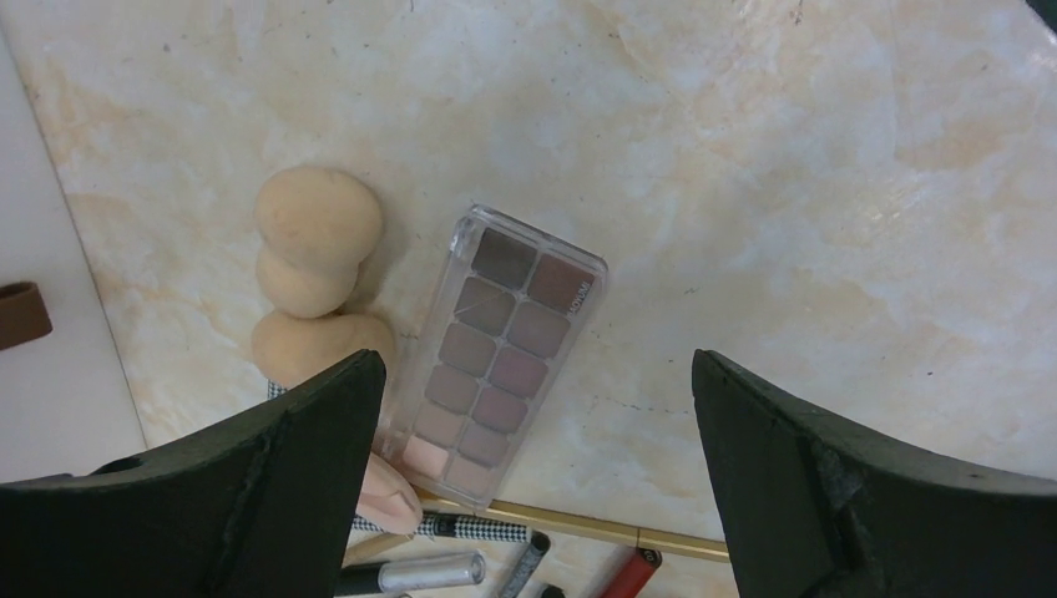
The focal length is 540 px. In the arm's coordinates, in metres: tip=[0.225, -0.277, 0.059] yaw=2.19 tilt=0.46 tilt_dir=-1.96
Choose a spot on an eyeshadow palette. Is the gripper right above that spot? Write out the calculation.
Eyeshadow palette: at (522, 283)
Where the gripper would land: (569, 298)
Error right in the picture ≈ -0.017 m
Error up in the picture ≈ 0.004 m
Picture right, in the arm's axes = (cos(yaw), sin(yaw)) = (cos(2.19), sin(2.19)) = (-0.580, 0.814)
Picture up, in the arm's axes = (-sin(yaw), cos(yaw)) = (-0.814, -0.580)
Move = error right × picture right + error up × picture up = -0.017 × (-0.580, 0.814) + 0.004 × (-0.814, -0.580) = (0.007, -0.016) m
New position = tip + move = (0.225, -0.277) + (0.007, -0.016) = (0.232, -0.293) m
Distance to move = √(0.007² + (-0.016)²) = 0.017 m
Lined up (within 0.02 m)? 0.017 < 0.02, so yes
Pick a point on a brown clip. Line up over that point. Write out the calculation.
Brown clip: at (24, 312)
Where the gripper would land: (569, 298)
Error right in the picture ≈ -0.204 m
Error up in the picture ≈ -0.013 m
Picture right, in the arm's axes = (cos(yaw), sin(yaw)) = (cos(2.19), sin(2.19)) = (-0.580, 0.814)
Picture up, in the arm's axes = (-sin(yaw), cos(yaw)) = (-0.814, -0.580)
Move = error right × picture right + error up × picture up = -0.204 × (-0.580, 0.814) + (-0.013) × (-0.814, -0.580) = (0.129, -0.159) m
New position = tip + move = (0.225, -0.277) + (0.129, -0.159) = (0.354, -0.436) m
Distance to move = √(0.129² + (-0.159)²) = 0.205 m
Lined up to begin with (within 0.02 m)? 0.205 ≥ 0.02, so no
